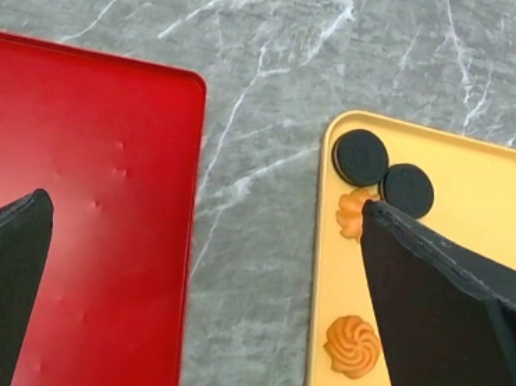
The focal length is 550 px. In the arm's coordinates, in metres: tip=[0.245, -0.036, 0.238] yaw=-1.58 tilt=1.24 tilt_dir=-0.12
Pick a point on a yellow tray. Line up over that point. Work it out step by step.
Yellow tray: pixel (493, 196)
Where the gripper would land: (104, 283)
Offset right in the picture ~ 0.322 m
Offset up in the picture ~ 0.086 m
Picture right, in the arm's axes = (cos(yaw), sin(yaw)) = (cos(-1.58), sin(-1.58)) = (-0.009, -1.000)
Picture up, in the arm's axes = (-sin(yaw), cos(yaw)) = (1.000, -0.009)
Move = offset right * picture right + offset up * picture up = 0.322 * (-0.009, -1.000) + 0.086 * (1.000, -0.009) = (0.083, -0.323) m
Target = tip + move = (0.245, -0.036) + (0.083, -0.323) = (0.328, -0.359) m
Length of the move = sqrt(0.083**2 + (-0.323)**2) = 0.333 m
Lined up to begin with (within 0.02 m)? 0.333 >= 0.02, so no
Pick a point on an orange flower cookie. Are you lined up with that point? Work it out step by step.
Orange flower cookie: pixel (353, 346)
Where the gripper would land: (104, 283)
Offset right in the picture ~ 0.173 m
Offset up in the picture ~ -0.037 m
Picture right, in the arm's axes = (cos(yaw), sin(yaw)) = (cos(-1.58), sin(-1.58)) = (-0.009, -1.000)
Picture up, in the arm's axes = (-sin(yaw), cos(yaw)) = (1.000, -0.009)
Move = offset right * picture right + offset up * picture up = 0.173 * (-0.009, -1.000) + (-0.037) * (1.000, -0.009) = (-0.039, -0.173) m
Target = tip + move = (0.245, -0.036) + (-0.039, -0.173) = (0.206, -0.209) m
Length of the move = sqrt((-0.039)**2 + (-0.173)**2) = 0.177 m
Lined up (within 0.02 m)? 0.177 >= 0.02, so no
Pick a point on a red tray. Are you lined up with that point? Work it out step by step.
Red tray: pixel (0, 114)
Where the gripper would land: (104, 283)
Offset right in the picture ~ -0.078 m
Offset up in the picture ~ 0.106 m
Picture right, in the arm's axes = (cos(yaw), sin(yaw)) = (cos(-1.58), sin(-1.58)) = (-0.009, -1.000)
Picture up, in the arm's axes = (-sin(yaw), cos(yaw)) = (1.000, -0.009)
Move = offset right * picture right + offset up * picture up = -0.078 * (-0.009, -1.000) + 0.106 * (1.000, -0.009) = (0.107, 0.077) m
Target = tip + move = (0.245, -0.036) + (0.107, 0.077) = (0.352, 0.041) m
Length of the move = sqrt(0.107**2 + 0.077**2) = 0.132 m
Lined up (within 0.02 m)? 0.132 >= 0.02, so no
